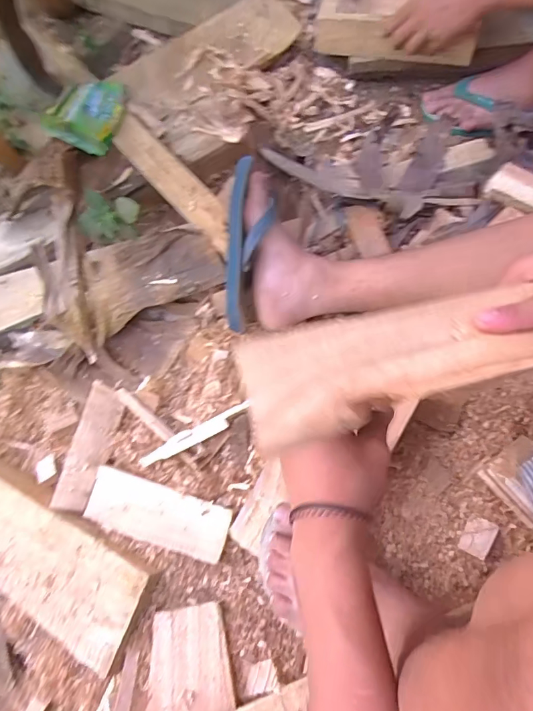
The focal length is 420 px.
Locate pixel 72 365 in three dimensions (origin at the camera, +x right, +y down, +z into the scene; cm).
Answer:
(-30.9, 1.5, 68.1)

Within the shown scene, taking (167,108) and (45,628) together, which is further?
(167,108)

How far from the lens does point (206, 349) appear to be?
2.073 feet

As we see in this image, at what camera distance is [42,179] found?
2.325 ft

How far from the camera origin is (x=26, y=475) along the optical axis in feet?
2.225

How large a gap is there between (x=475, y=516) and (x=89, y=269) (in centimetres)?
64.0

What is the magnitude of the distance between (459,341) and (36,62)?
0.914 m

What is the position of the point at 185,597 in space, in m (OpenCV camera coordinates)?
(-0.098, 0.294, 0.518)

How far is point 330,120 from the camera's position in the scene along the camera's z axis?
2.498ft

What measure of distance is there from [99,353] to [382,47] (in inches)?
27.57

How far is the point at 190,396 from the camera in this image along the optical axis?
0.617m

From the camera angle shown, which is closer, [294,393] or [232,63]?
[294,393]

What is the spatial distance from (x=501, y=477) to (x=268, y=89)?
2.405 ft

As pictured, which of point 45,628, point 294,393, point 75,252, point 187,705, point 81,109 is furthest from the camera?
point 81,109

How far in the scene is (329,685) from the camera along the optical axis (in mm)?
227

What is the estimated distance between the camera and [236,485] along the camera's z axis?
0.549 m

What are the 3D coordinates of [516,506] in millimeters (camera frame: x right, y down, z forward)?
(261, 157, 439)

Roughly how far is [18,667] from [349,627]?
578 mm

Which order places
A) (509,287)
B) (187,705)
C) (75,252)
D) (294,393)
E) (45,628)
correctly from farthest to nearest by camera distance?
1. (75,252)
2. (45,628)
3. (187,705)
4. (509,287)
5. (294,393)

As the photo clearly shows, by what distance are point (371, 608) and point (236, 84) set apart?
830 millimetres

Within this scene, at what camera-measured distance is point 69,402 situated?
2.261 ft

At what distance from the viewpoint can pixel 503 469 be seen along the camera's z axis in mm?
447

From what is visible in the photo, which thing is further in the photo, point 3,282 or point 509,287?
point 3,282
